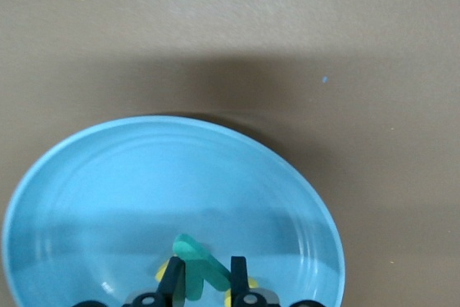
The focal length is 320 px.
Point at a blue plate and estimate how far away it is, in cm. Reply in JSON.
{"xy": [97, 213], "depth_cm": 19.5}
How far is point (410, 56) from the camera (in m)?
0.167
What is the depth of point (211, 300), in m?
0.213
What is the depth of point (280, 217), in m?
0.190
